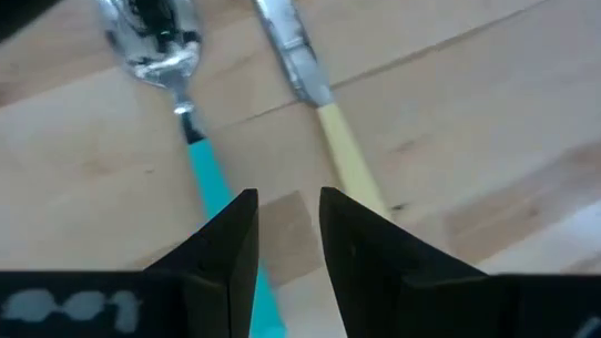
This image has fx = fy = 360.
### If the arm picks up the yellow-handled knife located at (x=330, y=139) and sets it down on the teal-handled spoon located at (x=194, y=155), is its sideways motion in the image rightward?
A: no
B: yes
A: no

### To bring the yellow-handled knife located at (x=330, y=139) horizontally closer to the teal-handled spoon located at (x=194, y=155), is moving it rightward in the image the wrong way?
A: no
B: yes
B: yes

